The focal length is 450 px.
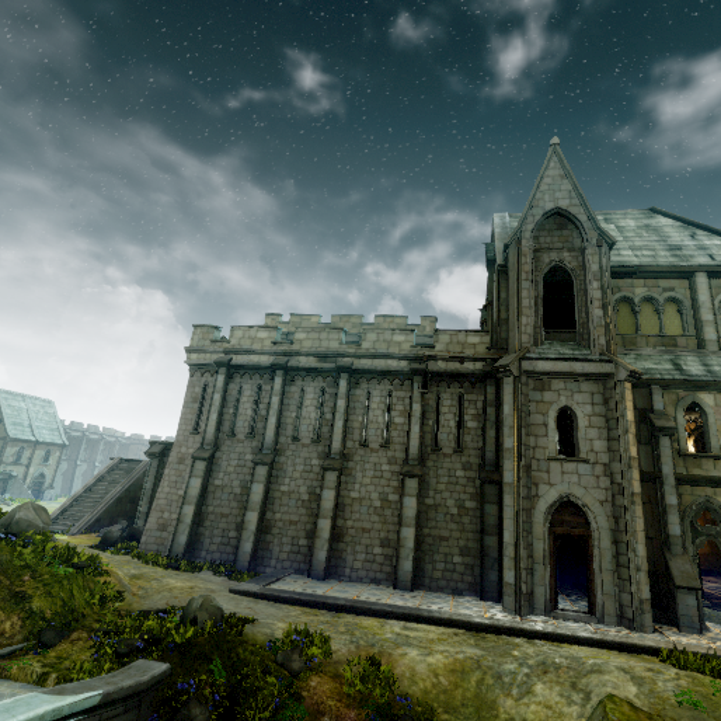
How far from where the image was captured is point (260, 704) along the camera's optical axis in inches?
386

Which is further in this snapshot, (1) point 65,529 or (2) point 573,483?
(1) point 65,529

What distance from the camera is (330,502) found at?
1917 centimetres

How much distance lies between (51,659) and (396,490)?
1237 centimetres

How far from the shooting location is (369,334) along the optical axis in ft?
70.2

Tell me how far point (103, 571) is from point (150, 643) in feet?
10.7

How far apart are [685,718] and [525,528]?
7.20 meters

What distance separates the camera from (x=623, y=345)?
747 inches

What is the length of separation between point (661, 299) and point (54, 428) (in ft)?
243

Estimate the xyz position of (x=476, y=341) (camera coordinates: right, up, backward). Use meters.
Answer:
(5.32, 0.88, -20.12)

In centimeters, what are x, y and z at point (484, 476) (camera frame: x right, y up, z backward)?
(507, -465, -1813)

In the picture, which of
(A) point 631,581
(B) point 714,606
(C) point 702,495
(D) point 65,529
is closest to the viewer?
(A) point 631,581

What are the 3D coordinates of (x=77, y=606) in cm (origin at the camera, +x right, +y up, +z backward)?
(-669, -584, -1143)

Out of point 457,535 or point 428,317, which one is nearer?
point 457,535

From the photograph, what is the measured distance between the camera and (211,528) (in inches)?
807

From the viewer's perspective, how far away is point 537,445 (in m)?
16.5

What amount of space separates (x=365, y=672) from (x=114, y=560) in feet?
37.0

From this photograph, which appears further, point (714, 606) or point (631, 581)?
point (714, 606)

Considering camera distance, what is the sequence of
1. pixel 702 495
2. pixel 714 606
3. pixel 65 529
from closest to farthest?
pixel 702 495 → pixel 714 606 → pixel 65 529

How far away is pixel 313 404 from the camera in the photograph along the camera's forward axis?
69.9ft

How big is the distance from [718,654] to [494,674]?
6641 mm

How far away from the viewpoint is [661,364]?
1757 cm

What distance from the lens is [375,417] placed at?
806 inches
